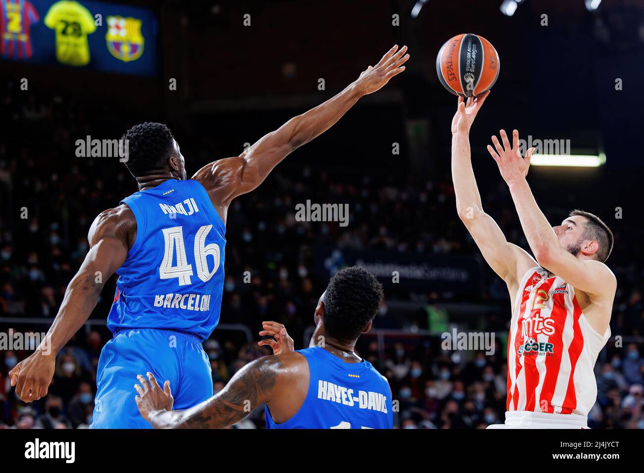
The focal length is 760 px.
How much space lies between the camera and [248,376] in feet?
9.09

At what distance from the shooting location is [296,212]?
15.2 meters

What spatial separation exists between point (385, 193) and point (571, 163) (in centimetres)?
471

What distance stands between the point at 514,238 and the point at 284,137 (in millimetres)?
12708

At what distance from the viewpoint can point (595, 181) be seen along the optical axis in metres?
18.6

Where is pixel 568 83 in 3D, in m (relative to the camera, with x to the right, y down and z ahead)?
(5.85, -3.62, 18.11)

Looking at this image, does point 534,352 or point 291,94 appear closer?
point 534,352

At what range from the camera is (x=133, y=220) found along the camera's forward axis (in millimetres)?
3531

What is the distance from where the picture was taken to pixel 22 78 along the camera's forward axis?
1734 centimetres

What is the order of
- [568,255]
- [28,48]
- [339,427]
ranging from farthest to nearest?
[28,48], [568,255], [339,427]

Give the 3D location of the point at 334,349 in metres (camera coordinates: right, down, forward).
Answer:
(0.05, 0.44, 3.00)

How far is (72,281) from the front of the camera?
3316 mm

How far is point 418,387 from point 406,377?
227 mm

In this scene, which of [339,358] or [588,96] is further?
[588,96]

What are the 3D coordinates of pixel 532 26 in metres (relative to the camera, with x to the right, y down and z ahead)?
(5.14, -5.13, 18.64)

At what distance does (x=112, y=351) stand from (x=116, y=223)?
575 mm

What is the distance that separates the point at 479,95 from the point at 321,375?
115 inches

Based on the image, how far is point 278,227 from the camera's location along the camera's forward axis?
14.6 meters

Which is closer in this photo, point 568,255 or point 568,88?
point 568,255

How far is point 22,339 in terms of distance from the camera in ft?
28.4

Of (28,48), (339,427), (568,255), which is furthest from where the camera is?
(28,48)

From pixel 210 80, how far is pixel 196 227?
55.7 feet

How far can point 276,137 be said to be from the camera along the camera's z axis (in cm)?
419
